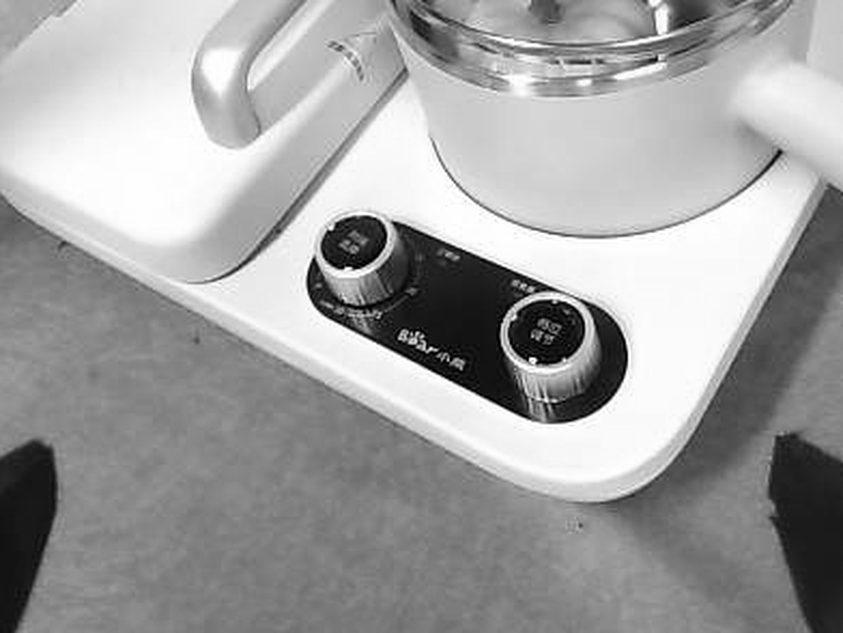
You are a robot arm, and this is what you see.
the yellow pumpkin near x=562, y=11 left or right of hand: Right.
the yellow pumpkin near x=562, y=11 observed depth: 37.4 centimeters.
